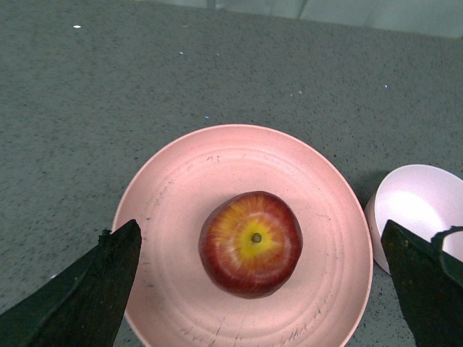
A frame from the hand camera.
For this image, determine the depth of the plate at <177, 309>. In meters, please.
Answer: 0.239
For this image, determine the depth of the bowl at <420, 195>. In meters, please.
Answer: 0.306
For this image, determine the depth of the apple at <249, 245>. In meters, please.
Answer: 0.198
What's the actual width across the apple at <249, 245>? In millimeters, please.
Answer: 73
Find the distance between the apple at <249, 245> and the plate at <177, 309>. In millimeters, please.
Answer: 94
